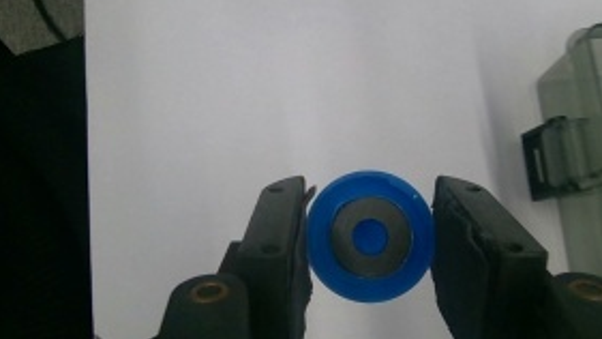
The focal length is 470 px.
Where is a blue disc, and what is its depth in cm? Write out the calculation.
Location: (371, 237)
Endpoints: (370, 172), (370, 301)
Size in the image = 301 - 172 = 129 px
Actual size ~ 2.4 cm
Distance from the camera = focal length * actual size / size in the image = 470 * 2.4 / 129 = 8.7 cm
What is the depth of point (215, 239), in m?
0.179
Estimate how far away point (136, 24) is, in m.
0.192
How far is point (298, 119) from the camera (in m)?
0.187
